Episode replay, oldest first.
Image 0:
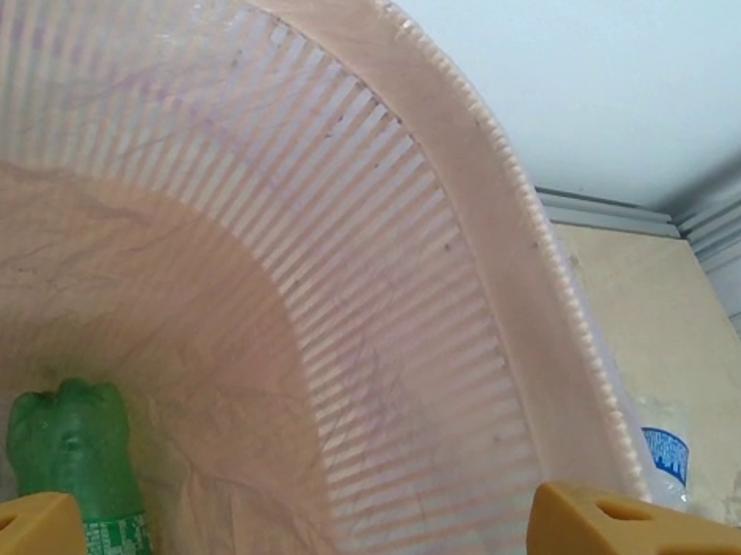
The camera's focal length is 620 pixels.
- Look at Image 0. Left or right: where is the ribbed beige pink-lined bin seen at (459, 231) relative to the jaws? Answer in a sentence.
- In the photo, the ribbed beige pink-lined bin seen at (459, 231) is found to the right of the gripper.
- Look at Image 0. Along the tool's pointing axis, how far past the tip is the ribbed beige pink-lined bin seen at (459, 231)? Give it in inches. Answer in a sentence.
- The along-axis distance from the fingertips to the ribbed beige pink-lined bin seen at (459, 231) works out to 3.8 inches.
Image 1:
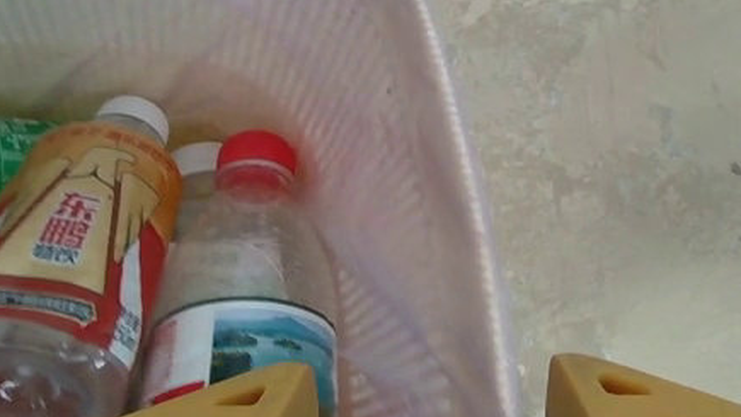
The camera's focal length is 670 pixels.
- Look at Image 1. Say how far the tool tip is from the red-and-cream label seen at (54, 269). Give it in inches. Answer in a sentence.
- The gap between the jaw tips and the red-and-cream label seen at (54, 269) is about 5.6 inches.
